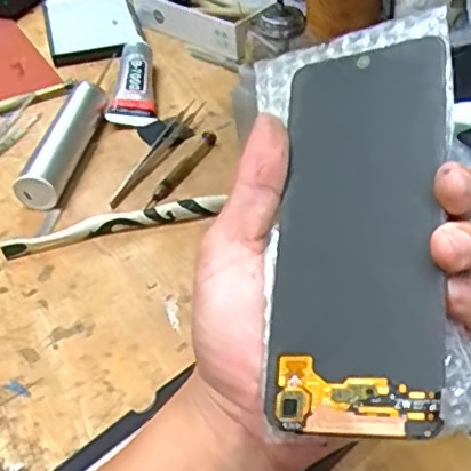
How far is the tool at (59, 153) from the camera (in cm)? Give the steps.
Edges: (100, 87), (26, 207)
Actual span parallel to the image plane ≈ 12.1 cm
Span in pixels = sqrt((100 - 26)^2 + (207 - 87)^2) = 141 px
Focal length ≈ 680 px
Distance from the camera = focal length * actual span / span in pixels = 680 * 12.1 / 141 = 58.4 cm
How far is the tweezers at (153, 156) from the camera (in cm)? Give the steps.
Edges: (204, 104), (111, 198)
Actual span parallel to the image plane ≈ 11.6 cm
Span in pixels = sqrt((204 - 111)^2 + (198 - 104)^2) = 132 px
Distance from the camera = focal length * actual span / span in pixels = 680 * 11.6 / 132 = 59.8 cm
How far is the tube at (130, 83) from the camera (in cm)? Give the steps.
Edges: (135, 41), (131, 125)
Actual span parallel to the image plane ≈ 8.0 cm
Span in pixels = sqrt((135 - 131)^2 + (125 - 41)^2) = 84 px
Distance from the camera = focal length * actual span / span in pixels = 680 * 8.0 / 84 = 64.8 cm
